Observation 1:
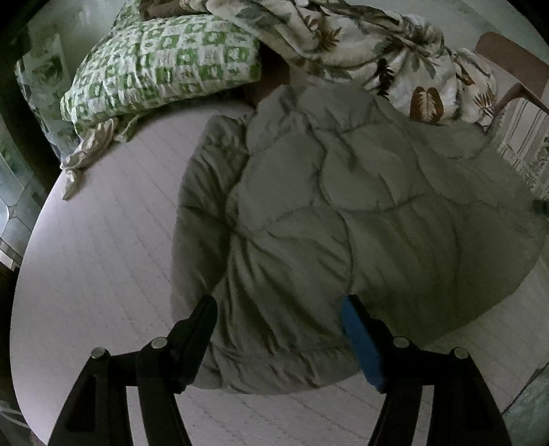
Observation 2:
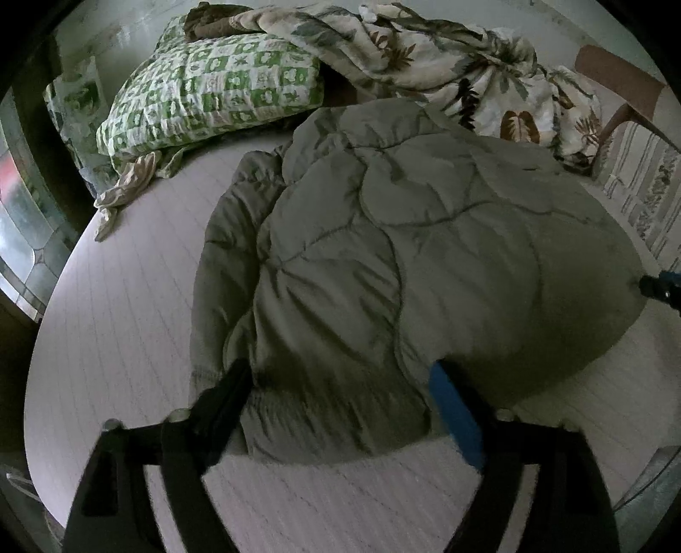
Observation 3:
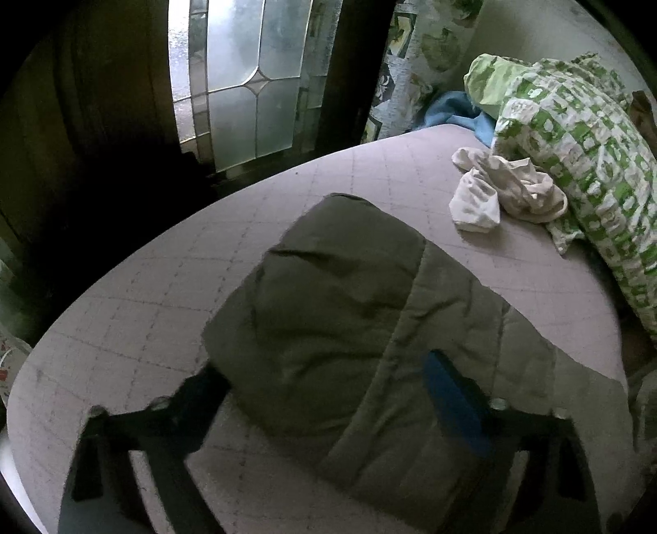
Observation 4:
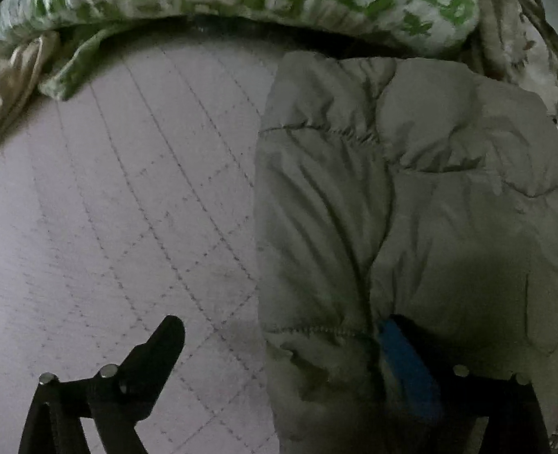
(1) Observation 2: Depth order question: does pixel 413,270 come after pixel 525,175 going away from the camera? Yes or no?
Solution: no
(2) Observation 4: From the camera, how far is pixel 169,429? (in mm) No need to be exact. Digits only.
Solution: 99
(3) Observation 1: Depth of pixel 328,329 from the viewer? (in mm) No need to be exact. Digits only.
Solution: 126
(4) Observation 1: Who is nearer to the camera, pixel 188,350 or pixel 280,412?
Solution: pixel 188,350
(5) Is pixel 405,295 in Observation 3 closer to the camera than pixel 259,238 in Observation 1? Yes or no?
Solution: yes
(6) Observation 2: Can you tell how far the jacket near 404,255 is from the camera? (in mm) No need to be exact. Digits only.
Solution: 151
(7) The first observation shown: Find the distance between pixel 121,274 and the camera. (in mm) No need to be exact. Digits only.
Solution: 225
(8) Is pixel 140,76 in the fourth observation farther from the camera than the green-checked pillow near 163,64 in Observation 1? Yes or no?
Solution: no
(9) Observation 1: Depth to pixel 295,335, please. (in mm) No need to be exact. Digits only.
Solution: 126
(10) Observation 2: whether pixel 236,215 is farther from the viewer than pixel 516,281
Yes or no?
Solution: yes
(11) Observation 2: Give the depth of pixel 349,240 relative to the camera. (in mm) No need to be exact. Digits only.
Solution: 165
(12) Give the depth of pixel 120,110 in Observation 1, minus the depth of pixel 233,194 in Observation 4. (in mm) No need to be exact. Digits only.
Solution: 216
